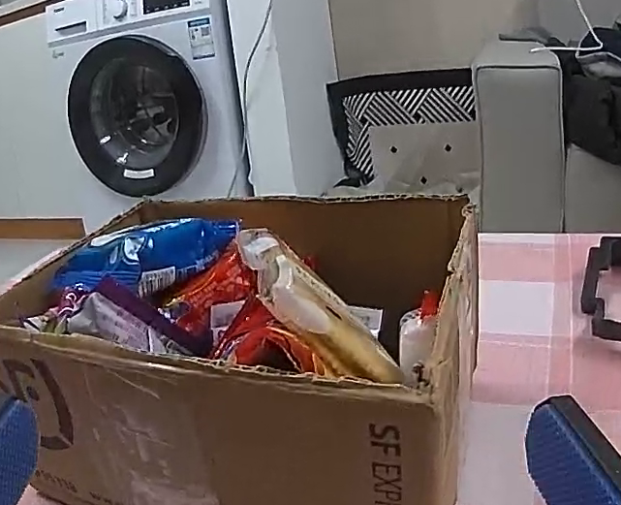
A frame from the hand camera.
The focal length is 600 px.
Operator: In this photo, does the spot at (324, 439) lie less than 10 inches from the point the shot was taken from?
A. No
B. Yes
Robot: B. Yes
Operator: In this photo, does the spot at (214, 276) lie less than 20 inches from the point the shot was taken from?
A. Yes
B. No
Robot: A. Yes
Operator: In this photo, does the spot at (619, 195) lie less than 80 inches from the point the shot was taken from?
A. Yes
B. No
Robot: A. Yes
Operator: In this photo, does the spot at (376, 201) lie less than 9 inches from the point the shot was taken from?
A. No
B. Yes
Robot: A. No
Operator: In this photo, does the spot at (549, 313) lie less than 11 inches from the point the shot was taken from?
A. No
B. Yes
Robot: A. No
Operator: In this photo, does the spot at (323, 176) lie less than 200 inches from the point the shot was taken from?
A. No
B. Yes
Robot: B. Yes
